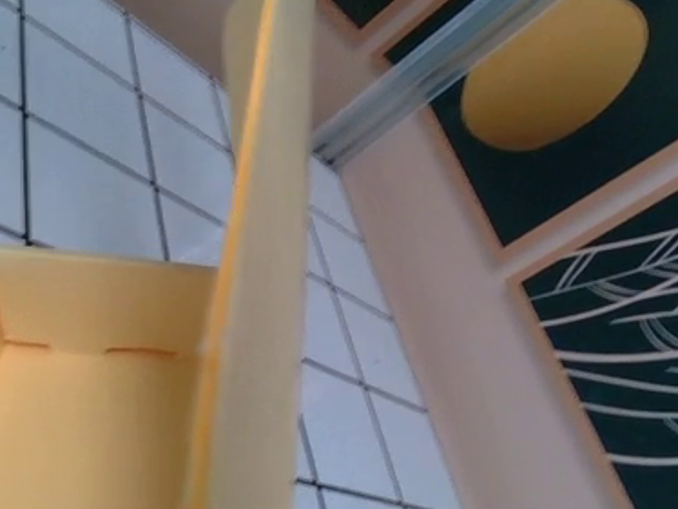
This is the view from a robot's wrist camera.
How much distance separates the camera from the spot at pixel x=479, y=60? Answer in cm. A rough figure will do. 81
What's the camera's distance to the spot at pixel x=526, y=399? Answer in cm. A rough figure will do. 63
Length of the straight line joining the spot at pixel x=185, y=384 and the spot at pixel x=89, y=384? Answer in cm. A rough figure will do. 3
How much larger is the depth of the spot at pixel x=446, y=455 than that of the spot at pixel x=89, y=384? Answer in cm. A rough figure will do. 38
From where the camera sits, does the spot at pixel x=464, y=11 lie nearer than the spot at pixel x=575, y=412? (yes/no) no
